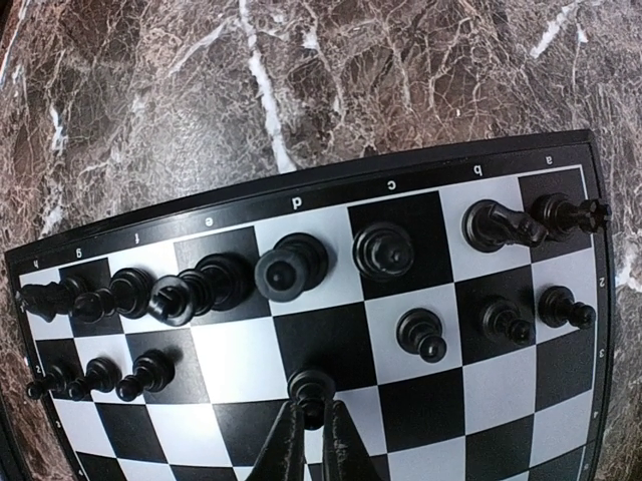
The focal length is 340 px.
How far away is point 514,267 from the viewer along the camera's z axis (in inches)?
4.24

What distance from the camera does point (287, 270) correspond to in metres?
0.08

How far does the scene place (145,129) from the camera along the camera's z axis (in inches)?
5.31

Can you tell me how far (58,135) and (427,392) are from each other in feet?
0.68

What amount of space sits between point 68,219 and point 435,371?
0.576 feet

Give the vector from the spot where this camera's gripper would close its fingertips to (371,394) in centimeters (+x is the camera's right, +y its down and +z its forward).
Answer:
(2.1, 0.3, 2.0)

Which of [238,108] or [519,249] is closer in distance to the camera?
[519,249]

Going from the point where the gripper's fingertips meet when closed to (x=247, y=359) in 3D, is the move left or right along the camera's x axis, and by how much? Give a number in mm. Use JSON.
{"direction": "left", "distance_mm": 23}

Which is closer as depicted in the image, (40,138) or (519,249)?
(519,249)

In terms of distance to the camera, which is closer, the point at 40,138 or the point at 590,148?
the point at 590,148

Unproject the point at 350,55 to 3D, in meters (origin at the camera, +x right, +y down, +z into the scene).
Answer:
(0.016, -0.076, 0.127)

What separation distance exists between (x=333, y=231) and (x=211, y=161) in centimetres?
6.0

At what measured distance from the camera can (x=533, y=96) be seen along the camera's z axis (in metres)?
0.12

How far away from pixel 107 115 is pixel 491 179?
16.6 centimetres

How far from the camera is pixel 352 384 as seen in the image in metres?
0.11

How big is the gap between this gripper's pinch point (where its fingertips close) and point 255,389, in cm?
3.1

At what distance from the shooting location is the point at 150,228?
0.12 meters

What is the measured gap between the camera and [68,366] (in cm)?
12.5

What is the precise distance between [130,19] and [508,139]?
184mm

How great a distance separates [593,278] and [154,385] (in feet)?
0.58

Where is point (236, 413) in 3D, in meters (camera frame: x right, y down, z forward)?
(-0.029, 0.066, 0.118)

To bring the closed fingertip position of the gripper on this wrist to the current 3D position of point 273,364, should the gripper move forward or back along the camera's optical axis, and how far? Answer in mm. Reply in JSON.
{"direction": "forward", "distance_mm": 22}

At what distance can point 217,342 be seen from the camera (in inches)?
4.61

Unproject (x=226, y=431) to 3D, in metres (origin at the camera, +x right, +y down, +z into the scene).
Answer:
(-0.034, 0.075, 0.118)

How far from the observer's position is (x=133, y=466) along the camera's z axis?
0.12 metres
